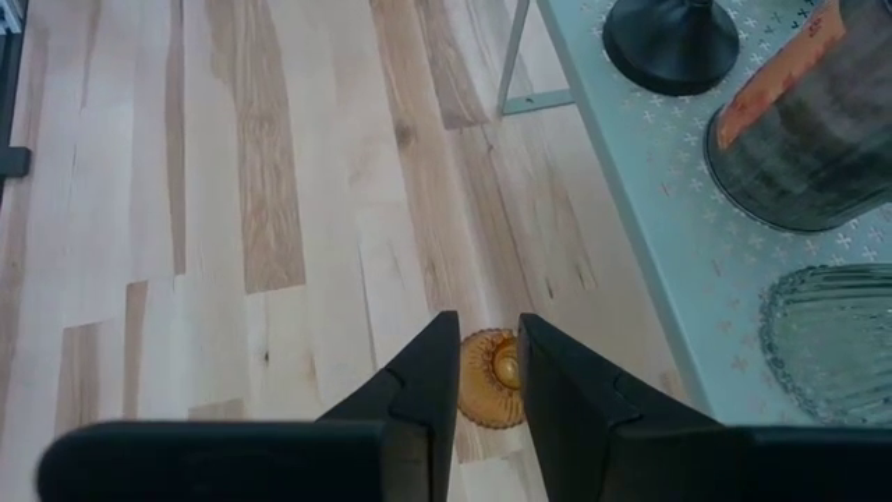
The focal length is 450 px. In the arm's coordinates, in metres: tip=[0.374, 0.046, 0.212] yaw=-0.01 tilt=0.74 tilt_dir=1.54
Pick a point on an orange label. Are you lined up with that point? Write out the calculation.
Orange label: pixel (797, 57)
Going straight down, the gripper lands at: (455, 397)
Offset right in the image ≈ 0.117 m
Offset up in the image ≈ 0.103 m
Image right, in the arm's axes = (cos(yaw), sin(yaw)) = (cos(-0.01), sin(-0.01)) = (1.000, -0.010)
Image up, in the arm's axes = (-sin(yaw), cos(yaw)) = (0.010, 1.000)
Move = offset right × image right + offset up × image up = 0.117 × (1.000, -0.010) + 0.103 × (0.010, 1.000) = (0.118, 0.102) m
Goal = tip + move = (0.374, 0.046) + (0.118, 0.102) = (0.492, 0.148) m
Length of the move = √(0.118² + 0.102²) = 0.156 m
Lined up (within 0.02 m)? 0.156 ≥ 0.02, so no
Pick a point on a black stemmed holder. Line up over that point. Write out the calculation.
Black stemmed holder: pixel (671, 36)
Going straight down, the gripper lands at: (455, 397)
Offset right in the image ≈ 0.098 m
Offset up in the image ≈ 0.154 m
Image right, in the arm's axes = (cos(yaw), sin(yaw)) = (cos(-0.01), sin(-0.01)) = (1.000, -0.010)
Image up, in the arm's axes = (-sin(yaw), cos(yaw)) = (0.010, 1.000)
Move = offset right × image right + offset up × image up = 0.098 × (1.000, -0.010) + 0.154 × (0.010, 1.000) = (0.100, 0.153) m
Goal = tip + move = (0.374, 0.046) + (0.100, 0.153) = (0.474, 0.199) m
Length of the move = √(0.100² + 0.153²) = 0.183 m
Lined up before moving (within 0.02 m)? 0.183 ≥ 0.02, so no
